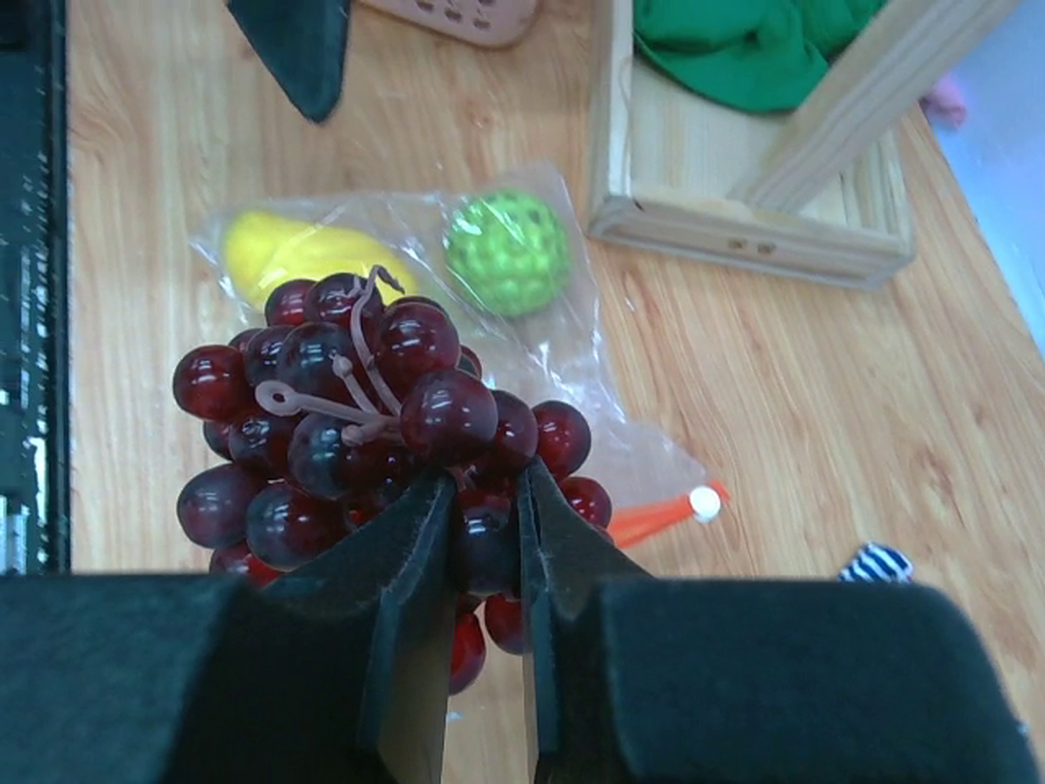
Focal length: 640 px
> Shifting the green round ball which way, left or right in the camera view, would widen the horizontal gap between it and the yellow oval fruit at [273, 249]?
right
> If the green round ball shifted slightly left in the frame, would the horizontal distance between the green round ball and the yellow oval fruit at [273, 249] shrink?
yes
